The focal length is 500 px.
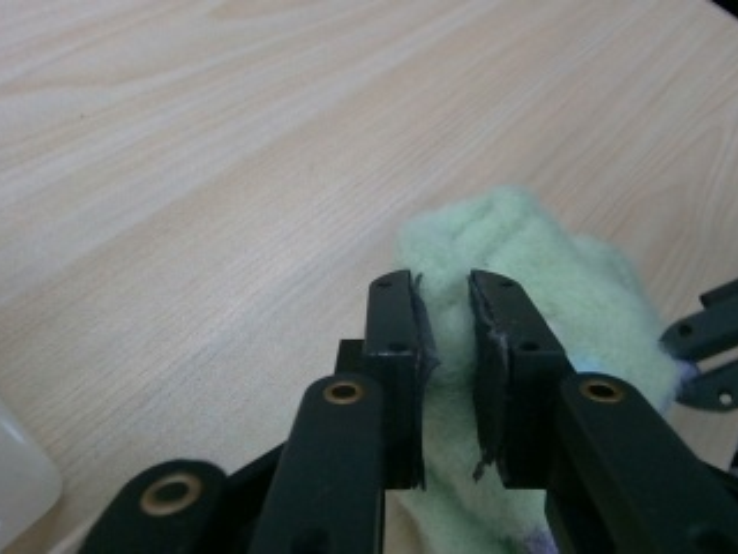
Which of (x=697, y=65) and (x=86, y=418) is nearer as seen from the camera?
(x=86, y=418)

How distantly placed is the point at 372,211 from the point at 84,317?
9.4cm

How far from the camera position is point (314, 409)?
6.5 centimetres

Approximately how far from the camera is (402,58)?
0.224 metres

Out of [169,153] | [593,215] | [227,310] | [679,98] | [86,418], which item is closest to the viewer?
[86,418]

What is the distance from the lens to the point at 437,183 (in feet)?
0.628

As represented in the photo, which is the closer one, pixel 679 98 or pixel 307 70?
pixel 307 70

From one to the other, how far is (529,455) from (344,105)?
0.539 ft

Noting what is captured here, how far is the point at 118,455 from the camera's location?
12.6cm

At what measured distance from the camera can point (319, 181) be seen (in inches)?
7.11

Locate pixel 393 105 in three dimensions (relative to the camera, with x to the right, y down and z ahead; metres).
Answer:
(0.010, -0.072, 0.208)

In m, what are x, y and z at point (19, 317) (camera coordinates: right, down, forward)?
(-0.093, 0.011, 0.138)

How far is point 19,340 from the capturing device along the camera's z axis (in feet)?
0.443

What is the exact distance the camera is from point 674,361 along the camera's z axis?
0.107 metres

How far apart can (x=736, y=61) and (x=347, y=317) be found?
0.294 m

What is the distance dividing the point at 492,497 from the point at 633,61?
252 mm

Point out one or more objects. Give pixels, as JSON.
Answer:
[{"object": "cloth", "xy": [524, 278]}]

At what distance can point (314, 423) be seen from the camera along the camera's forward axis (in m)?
0.062
